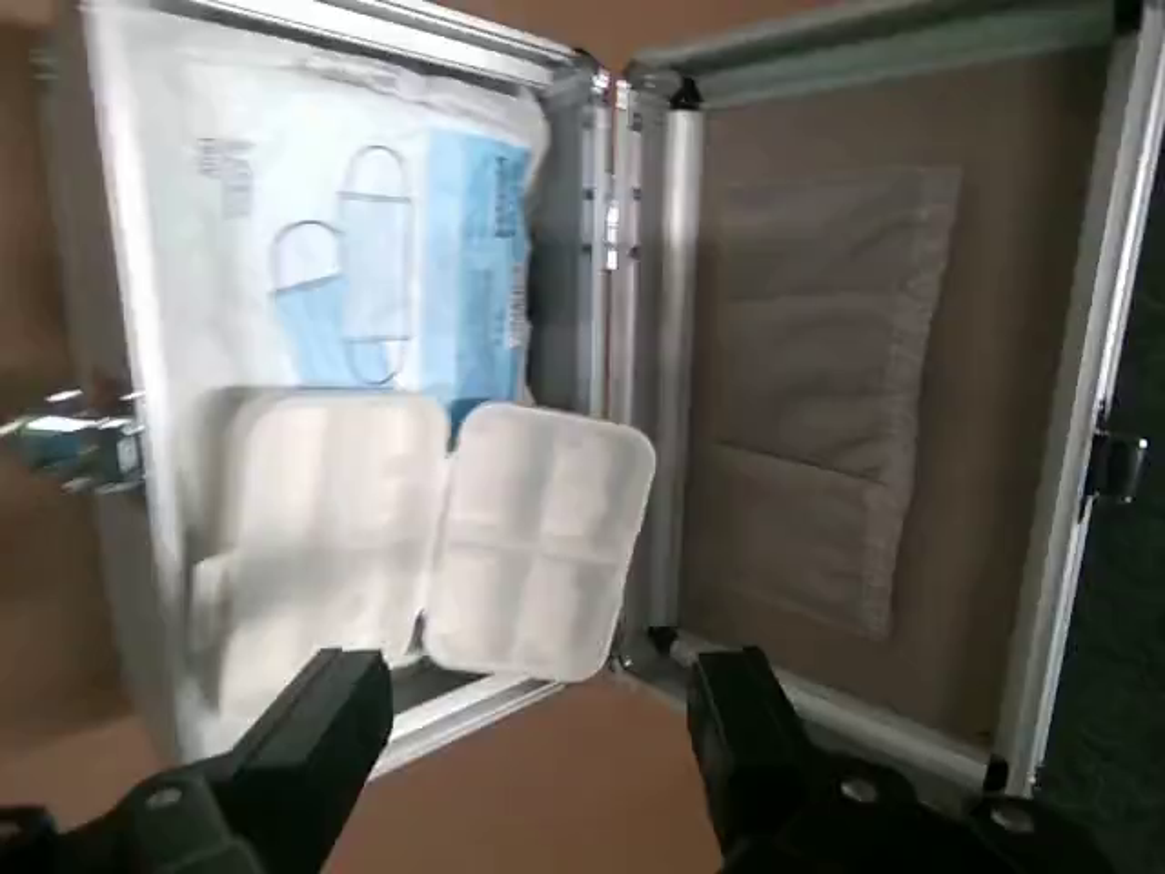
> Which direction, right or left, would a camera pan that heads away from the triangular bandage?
left
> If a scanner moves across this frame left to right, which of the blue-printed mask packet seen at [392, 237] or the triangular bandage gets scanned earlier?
the blue-printed mask packet
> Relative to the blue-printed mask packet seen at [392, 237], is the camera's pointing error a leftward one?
no
